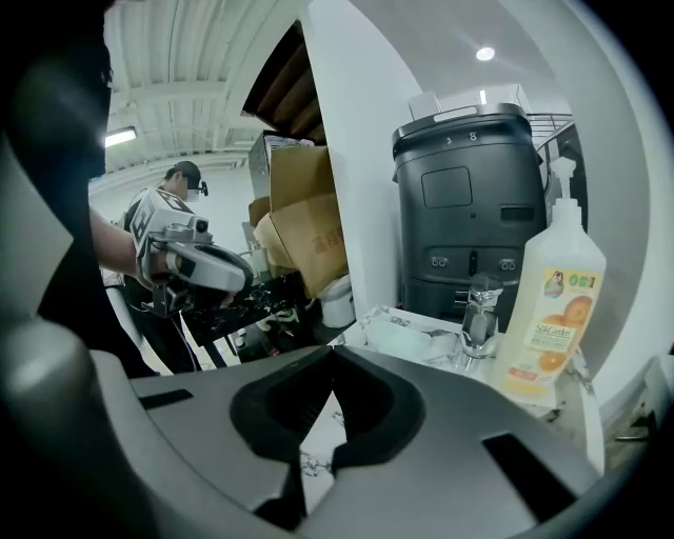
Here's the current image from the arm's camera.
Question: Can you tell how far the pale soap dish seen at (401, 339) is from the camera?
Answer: About 315 mm

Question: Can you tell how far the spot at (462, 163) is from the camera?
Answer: About 363 mm

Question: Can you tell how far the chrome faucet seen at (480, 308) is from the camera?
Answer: About 166 mm

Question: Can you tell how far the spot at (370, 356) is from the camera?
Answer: About 89 mm

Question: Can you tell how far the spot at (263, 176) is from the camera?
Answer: About 1319 mm

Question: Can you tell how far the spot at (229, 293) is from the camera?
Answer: About 170 mm

